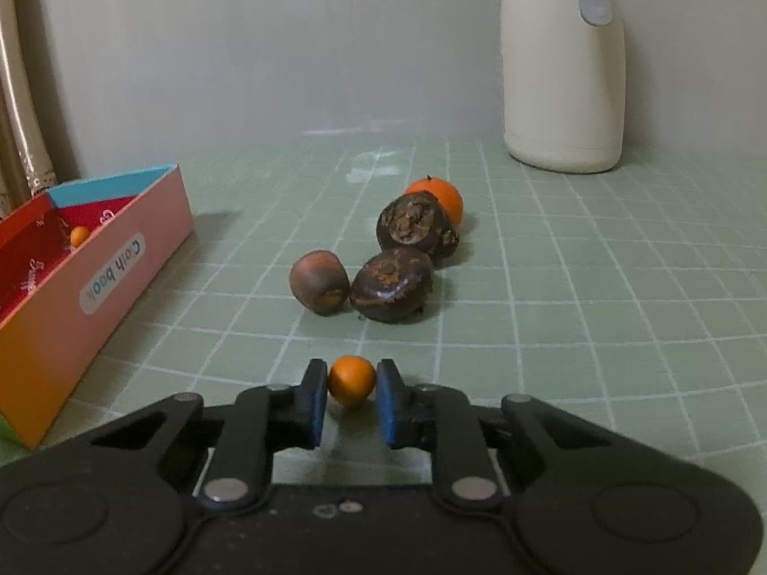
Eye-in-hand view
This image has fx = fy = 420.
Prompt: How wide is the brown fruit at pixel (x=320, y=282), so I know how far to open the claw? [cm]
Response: 2.9 centimeters.

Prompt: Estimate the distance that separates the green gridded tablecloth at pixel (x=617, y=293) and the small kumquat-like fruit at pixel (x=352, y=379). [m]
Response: 0.160 meters.

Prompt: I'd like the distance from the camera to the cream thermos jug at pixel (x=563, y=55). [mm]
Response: 287 millimeters.

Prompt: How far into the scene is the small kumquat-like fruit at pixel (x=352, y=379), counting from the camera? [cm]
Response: 13.0 centimeters.

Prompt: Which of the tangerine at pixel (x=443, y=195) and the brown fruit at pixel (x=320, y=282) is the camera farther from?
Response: The tangerine.

